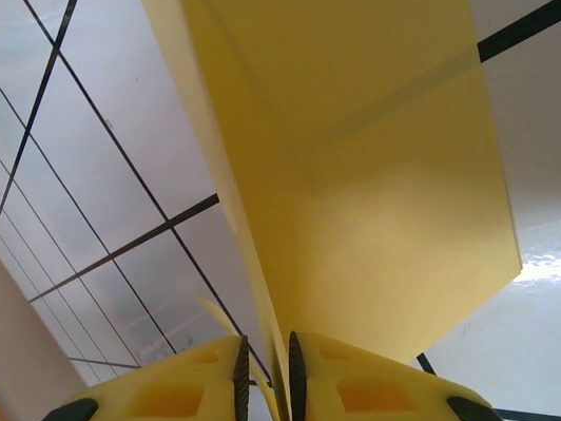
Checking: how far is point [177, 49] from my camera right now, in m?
Approximately 0.141m.
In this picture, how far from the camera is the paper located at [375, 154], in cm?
Approximately 11.2cm.
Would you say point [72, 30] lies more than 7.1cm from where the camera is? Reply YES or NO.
YES.
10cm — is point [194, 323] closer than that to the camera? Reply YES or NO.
NO.
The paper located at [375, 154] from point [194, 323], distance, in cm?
Approximately 17.4cm.
